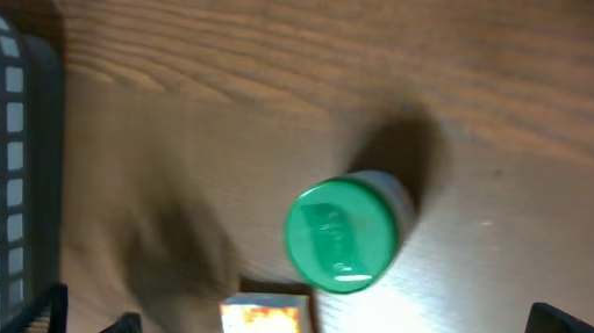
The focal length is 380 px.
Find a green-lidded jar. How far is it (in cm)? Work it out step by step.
Pixel: (350, 216)
Edges: (333, 179), (369, 286)
Apparent size = √((369 - 333)² + (286 - 179)²) = 113 px
True size ≈ 6.3 cm
Distance from the camera = focal length · true size / apparent size = 380 · 6.3 / 113 = 21.2 cm
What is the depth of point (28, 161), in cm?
35.4
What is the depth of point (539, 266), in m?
0.255
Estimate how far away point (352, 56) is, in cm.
27.6
